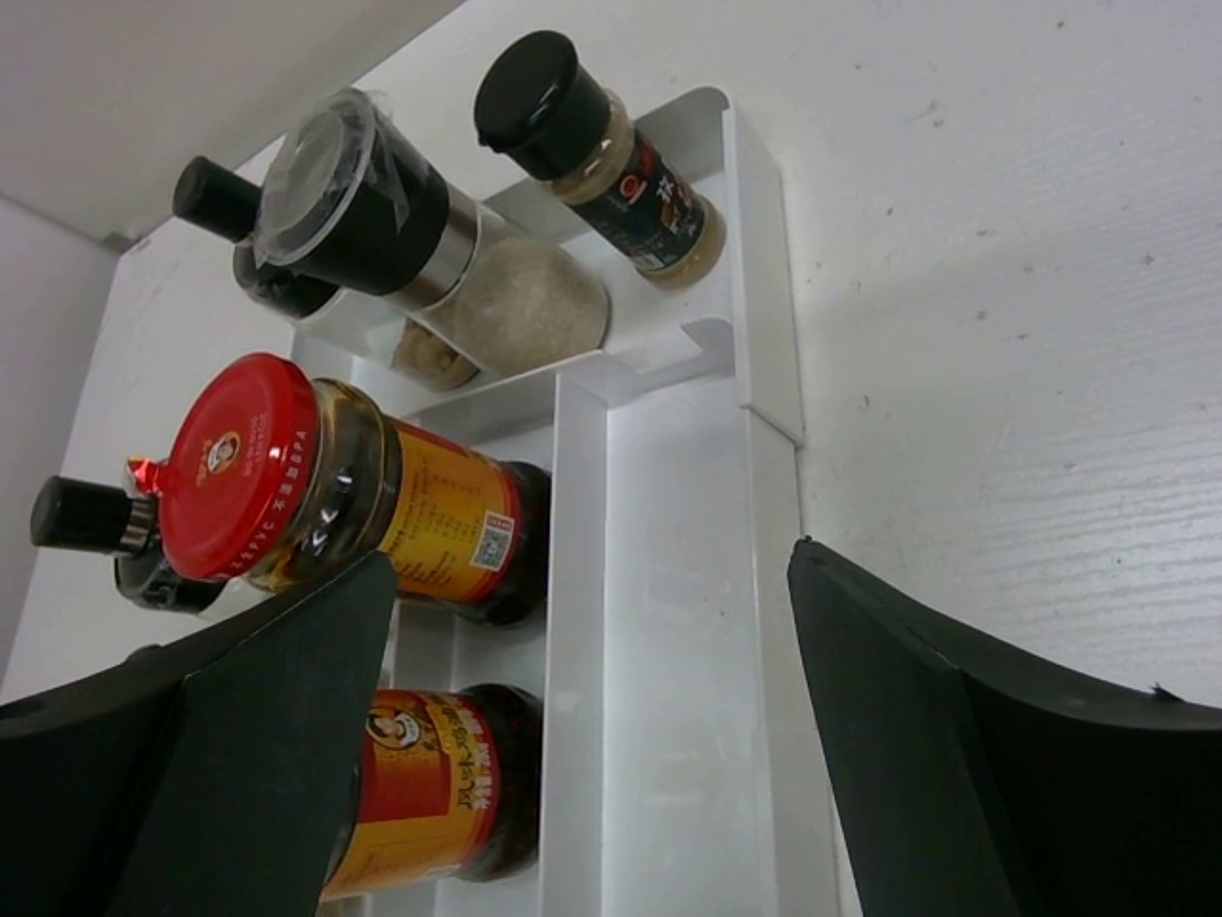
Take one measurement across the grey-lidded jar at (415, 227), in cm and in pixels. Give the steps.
Real span ~ 13.9 cm
Opposite edges: (275, 159), (607, 320)
Apparent span = sqrt((607 - 275)**2 + (320 - 159)**2) = 369 px
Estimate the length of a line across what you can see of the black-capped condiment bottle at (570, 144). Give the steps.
Real span ~ 10.8 cm
Opposite edges: (497, 60), (691, 282)
Apparent span = sqrt((691 - 497)**2 + (282 - 60)**2) = 295 px
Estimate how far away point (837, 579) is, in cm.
11.8
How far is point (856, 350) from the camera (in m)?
0.259
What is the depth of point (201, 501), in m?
0.204
